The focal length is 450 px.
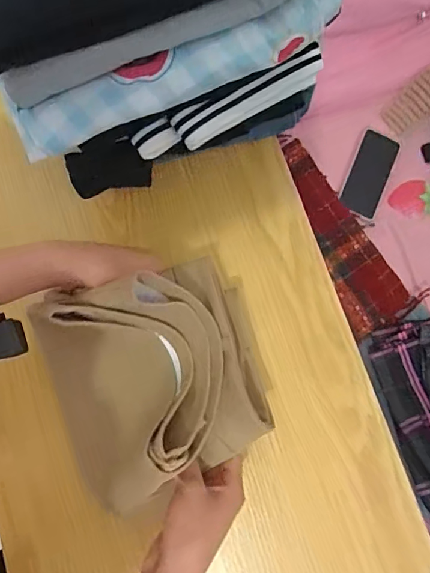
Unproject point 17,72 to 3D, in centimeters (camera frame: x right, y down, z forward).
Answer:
(-13.7, -14.7, 31.4)

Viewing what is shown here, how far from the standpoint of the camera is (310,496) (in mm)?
462

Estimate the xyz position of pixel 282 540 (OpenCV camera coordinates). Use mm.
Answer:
(67, 253, 452)

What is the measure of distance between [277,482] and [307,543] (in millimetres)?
62

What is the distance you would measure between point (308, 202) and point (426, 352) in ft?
1.016

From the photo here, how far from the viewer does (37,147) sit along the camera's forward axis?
35.3cm

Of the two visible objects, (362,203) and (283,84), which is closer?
(283,84)

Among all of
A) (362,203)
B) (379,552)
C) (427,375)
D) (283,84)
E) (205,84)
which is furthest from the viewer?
(362,203)

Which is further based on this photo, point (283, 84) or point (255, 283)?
point (255, 283)

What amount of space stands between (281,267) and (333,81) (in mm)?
496

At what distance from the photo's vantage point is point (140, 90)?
1.083 feet

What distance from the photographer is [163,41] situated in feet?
1.060

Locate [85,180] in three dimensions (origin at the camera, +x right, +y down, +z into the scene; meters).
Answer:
(-0.126, -0.103, 0.441)

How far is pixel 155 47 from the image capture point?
325mm

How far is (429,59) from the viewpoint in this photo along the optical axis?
0.809 m

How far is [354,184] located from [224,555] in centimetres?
64.7

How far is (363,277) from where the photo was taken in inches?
30.10

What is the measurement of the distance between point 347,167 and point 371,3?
0.260 metres

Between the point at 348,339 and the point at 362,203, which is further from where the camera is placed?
the point at 362,203

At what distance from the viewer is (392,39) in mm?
796

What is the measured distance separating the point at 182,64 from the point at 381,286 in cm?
55.7

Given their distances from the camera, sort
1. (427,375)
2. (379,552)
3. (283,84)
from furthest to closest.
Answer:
1. (427,375)
2. (379,552)
3. (283,84)

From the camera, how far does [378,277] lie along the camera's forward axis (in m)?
0.766
